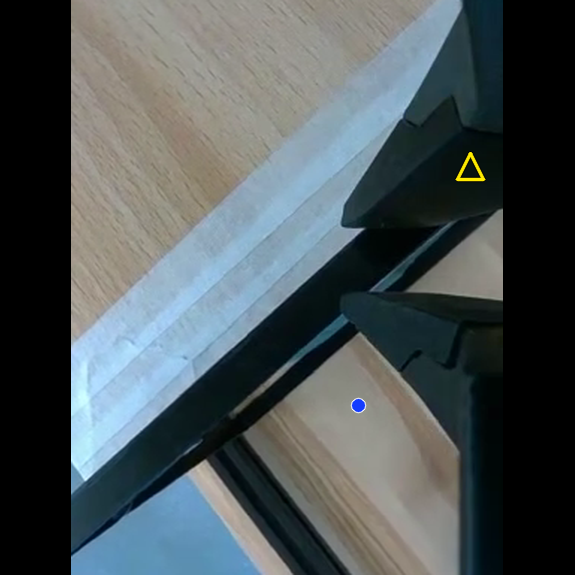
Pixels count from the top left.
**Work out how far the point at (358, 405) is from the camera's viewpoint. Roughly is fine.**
The camera is 27 centimeters from the point at (358, 405).

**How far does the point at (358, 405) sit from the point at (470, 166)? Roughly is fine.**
Just about 22 centimeters.

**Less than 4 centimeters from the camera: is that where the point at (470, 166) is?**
No

